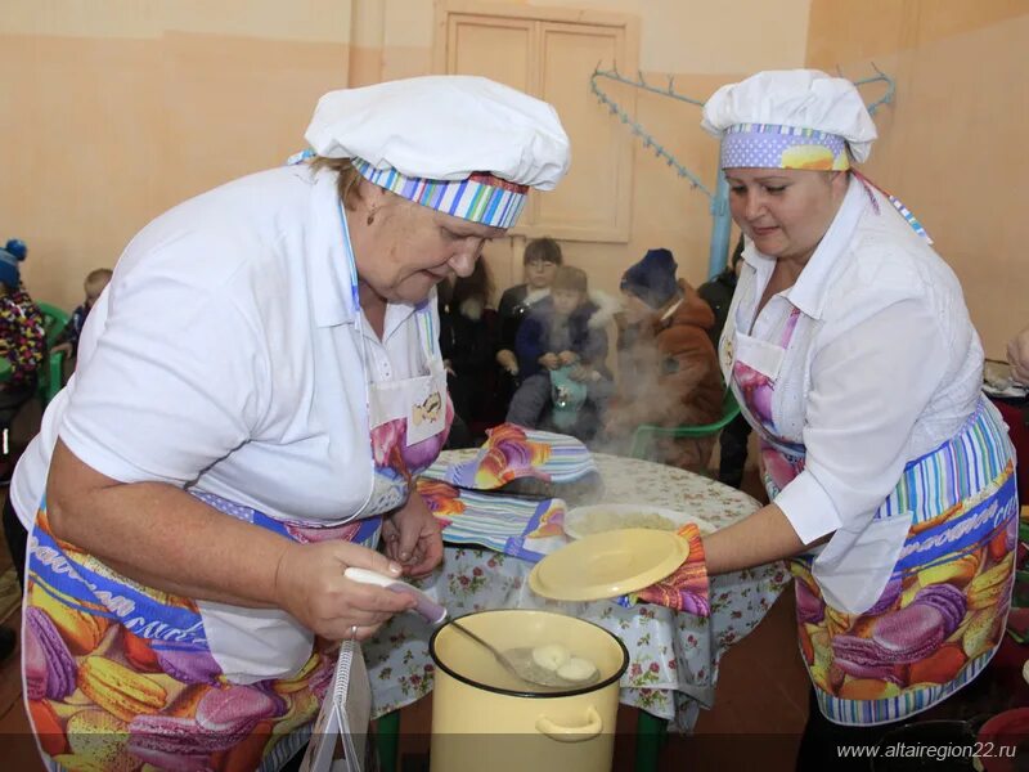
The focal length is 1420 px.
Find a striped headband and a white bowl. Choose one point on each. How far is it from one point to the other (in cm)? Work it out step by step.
Striped headband: pixel (455, 194), depth ≈ 154.9 cm
White bowl: pixel (624, 519), depth ≈ 217.3 cm
Gap in the image plane ≈ 47.3 cm
Depth gap = 217.3 - 154.9 = 62.4 cm
Straight-line distance = sqrt(gap in the image plane^2 + depth gap^2) = sqrt(47.3^2 + 62.4^2) = 78.3 cm
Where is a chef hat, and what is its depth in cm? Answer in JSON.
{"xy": [446, 142], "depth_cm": 150.9}
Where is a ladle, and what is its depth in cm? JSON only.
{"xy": [503, 658], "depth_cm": 154.3}
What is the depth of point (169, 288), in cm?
143.6
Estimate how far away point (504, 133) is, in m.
1.528
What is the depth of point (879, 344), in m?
1.769
